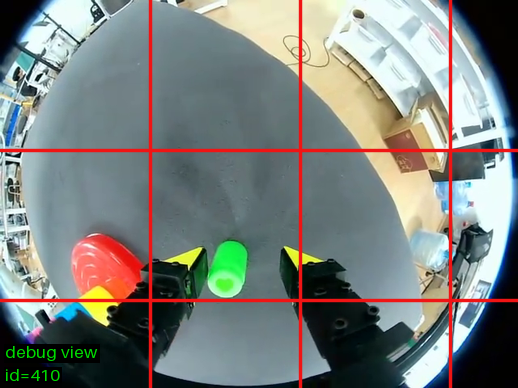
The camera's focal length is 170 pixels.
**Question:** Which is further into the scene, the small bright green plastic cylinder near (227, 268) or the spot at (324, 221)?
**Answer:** The spot at (324, 221).

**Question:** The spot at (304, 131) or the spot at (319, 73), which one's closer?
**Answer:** The spot at (304, 131).

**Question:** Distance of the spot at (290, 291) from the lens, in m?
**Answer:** 0.085 m.

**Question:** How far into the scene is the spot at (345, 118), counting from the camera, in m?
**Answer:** 0.880 m.

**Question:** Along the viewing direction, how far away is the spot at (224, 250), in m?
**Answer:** 0.126 m.

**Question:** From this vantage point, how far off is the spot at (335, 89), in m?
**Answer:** 0.880 m.

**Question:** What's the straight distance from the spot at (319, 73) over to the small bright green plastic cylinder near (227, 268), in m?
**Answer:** 1.225 m.

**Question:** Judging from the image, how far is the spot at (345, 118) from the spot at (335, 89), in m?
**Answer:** 0.217 m.

